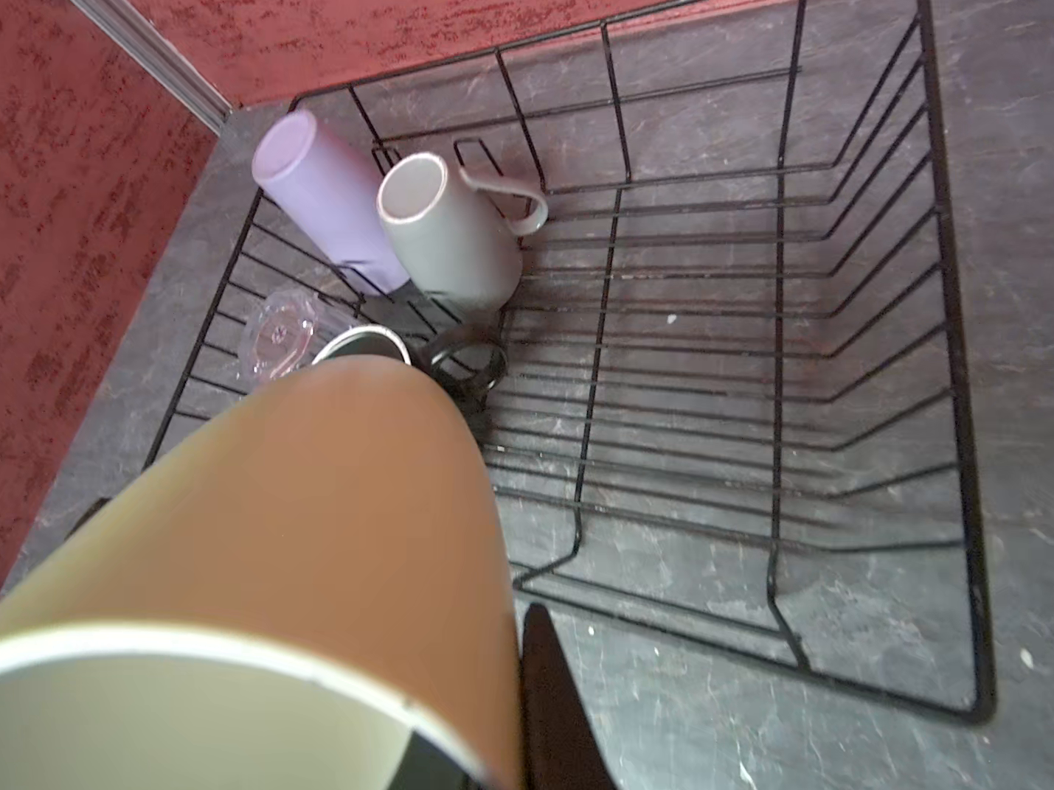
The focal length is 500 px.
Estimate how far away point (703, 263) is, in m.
0.362
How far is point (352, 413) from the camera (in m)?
0.090
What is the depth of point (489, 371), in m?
0.329
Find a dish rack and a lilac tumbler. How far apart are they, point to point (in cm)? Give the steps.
Dish rack: pixel (724, 428), depth: about 31.6 cm
Lilac tumbler: pixel (316, 176), depth: about 34.5 cm
Gap in the image plane: about 31.4 cm
Depth gap = 34.5 - 31.6 = 2.9 cm
Total distance = sqrt(gap in the image plane^2 + depth gap^2) = sqrt(31.4^2 + 2.9^2) = 31.5 cm
